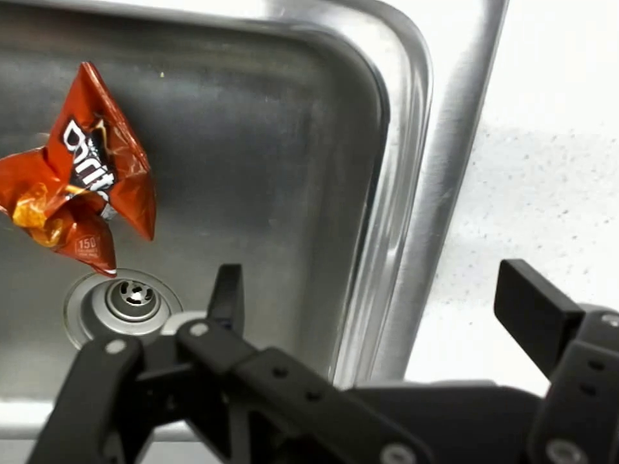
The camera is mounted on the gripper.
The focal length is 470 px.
lens-to-spot at pixel column 164, row 69 distance (meters): 0.309
the spot at pixel column 454, row 20 depth value (meters): 0.248
depth to the spot at pixel column 189, row 299 (meters): 0.446
farther object (the spot at pixel column 367, row 93 | the spot at pixel column 169, row 216): spot at pixel column 169, row 216
